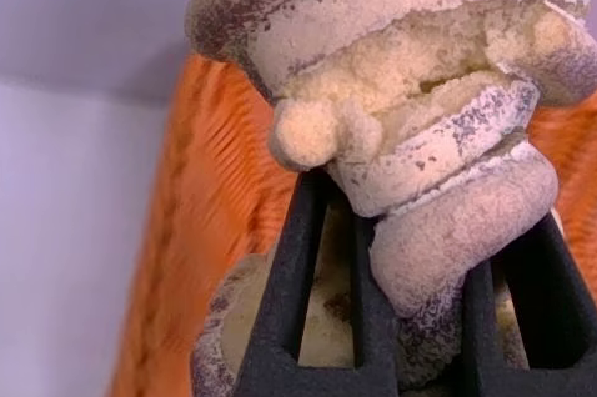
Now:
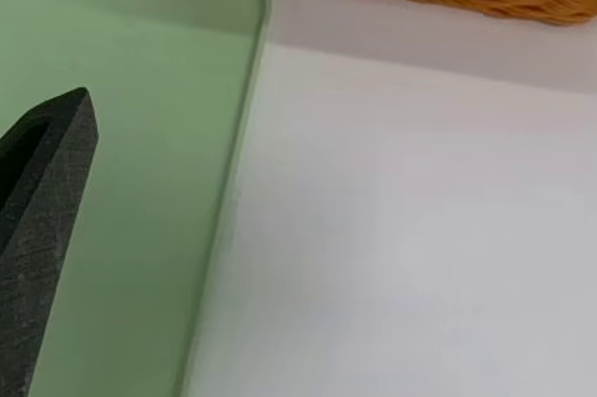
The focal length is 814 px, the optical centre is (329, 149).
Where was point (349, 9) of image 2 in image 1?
out of view
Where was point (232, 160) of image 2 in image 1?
out of view
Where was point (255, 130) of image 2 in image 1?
out of view
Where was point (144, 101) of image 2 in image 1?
out of view
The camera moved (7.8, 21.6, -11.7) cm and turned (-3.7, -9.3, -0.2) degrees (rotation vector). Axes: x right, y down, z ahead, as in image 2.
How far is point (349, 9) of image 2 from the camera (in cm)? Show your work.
In image 1: out of view, so can't triangulate
Depth by eye ≈ 44.4 cm
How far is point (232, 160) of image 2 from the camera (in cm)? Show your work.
In image 1: out of view, so can't triangulate
Depth by eye ≈ 39.9 cm
